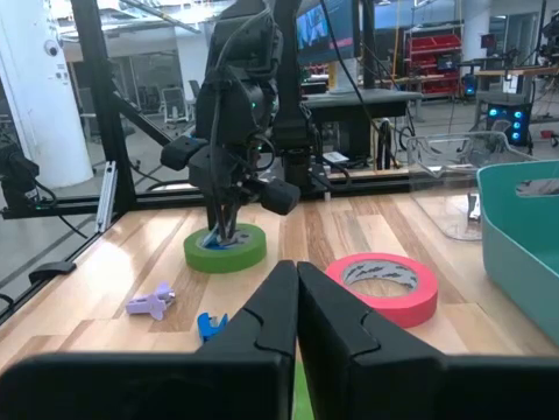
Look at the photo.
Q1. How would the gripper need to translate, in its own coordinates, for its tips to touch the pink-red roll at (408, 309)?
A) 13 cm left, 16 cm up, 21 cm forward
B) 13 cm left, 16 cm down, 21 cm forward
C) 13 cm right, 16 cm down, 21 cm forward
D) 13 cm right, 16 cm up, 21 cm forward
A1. C)

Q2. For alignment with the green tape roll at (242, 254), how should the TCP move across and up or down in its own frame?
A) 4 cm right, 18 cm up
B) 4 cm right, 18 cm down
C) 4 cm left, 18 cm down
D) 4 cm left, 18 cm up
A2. C)

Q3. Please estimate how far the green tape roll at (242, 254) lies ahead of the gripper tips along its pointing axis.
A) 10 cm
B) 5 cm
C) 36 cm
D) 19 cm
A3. C)

